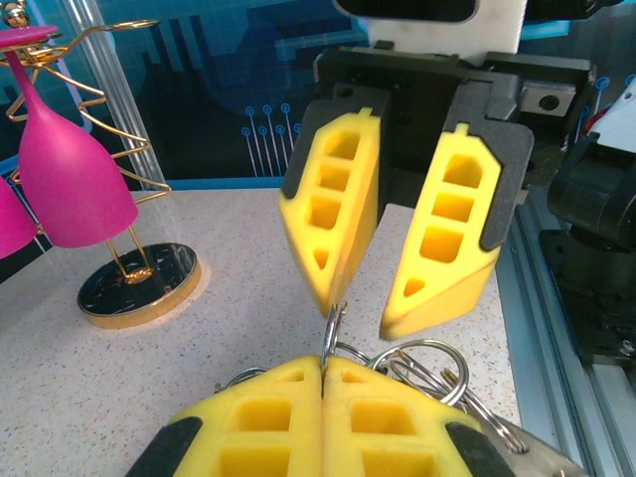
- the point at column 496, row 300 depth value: 40.4 cm
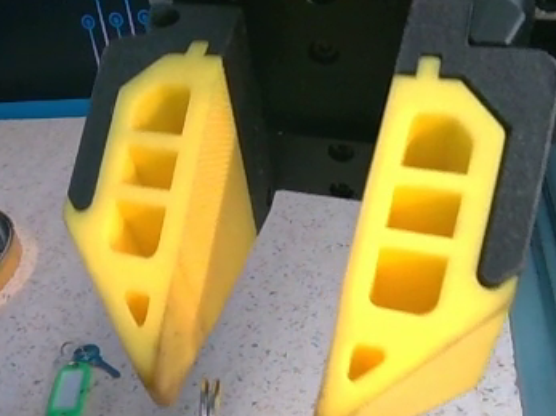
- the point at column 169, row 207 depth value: 11.3 cm
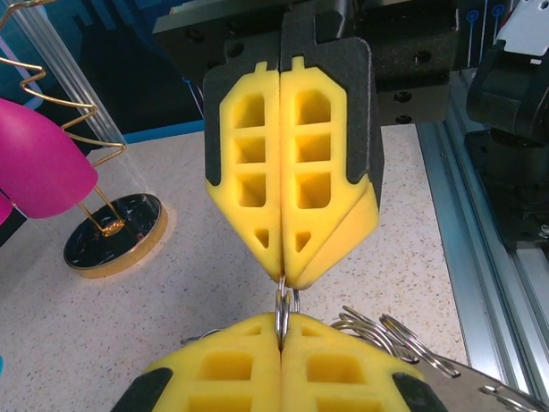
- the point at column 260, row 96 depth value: 10.4 cm
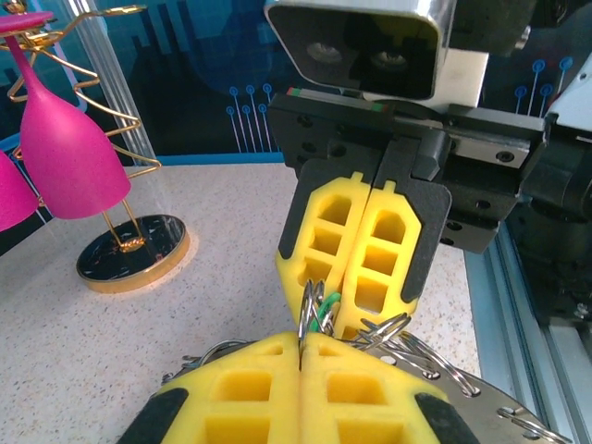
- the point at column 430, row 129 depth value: 12.6 cm
